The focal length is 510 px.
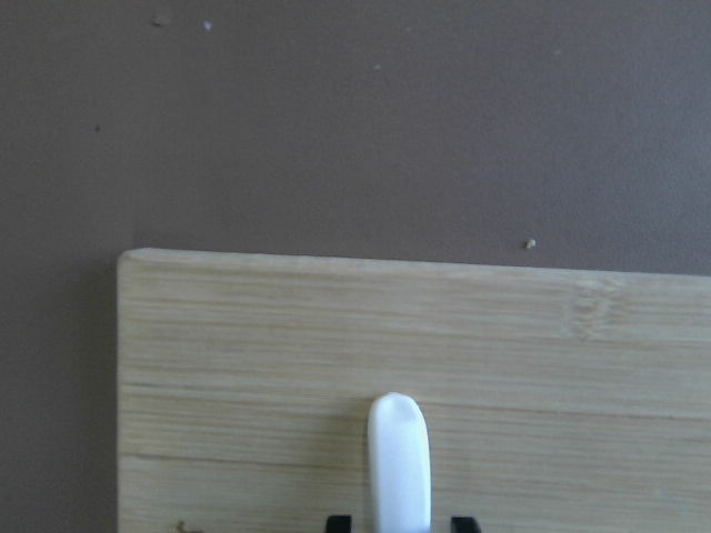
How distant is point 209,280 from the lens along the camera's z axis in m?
0.156

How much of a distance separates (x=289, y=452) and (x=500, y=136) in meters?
0.120

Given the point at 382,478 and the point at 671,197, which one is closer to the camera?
the point at 382,478

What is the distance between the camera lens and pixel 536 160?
0.541 ft

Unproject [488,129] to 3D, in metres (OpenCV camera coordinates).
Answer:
(0.042, -0.043, 0.165)

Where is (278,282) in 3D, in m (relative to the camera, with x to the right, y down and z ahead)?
(-0.024, 0.005, 0.155)

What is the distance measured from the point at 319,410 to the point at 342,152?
0.082 meters

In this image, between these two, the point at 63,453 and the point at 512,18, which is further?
the point at 63,453

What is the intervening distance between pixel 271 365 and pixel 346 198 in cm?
5.8

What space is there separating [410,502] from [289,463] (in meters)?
0.040

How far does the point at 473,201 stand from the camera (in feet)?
0.547

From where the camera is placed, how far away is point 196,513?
162 mm

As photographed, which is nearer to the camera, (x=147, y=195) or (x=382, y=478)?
(x=382, y=478)

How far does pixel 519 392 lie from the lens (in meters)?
0.155

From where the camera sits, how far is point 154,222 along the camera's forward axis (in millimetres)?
172

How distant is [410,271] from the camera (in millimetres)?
154

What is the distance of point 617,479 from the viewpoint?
156 mm

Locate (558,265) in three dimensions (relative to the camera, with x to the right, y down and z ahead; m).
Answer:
(0.066, 0.000, 0.167)

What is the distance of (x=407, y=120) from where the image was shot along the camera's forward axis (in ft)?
0.542

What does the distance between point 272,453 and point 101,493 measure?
0.072 meters

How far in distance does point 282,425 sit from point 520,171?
0.110 metres
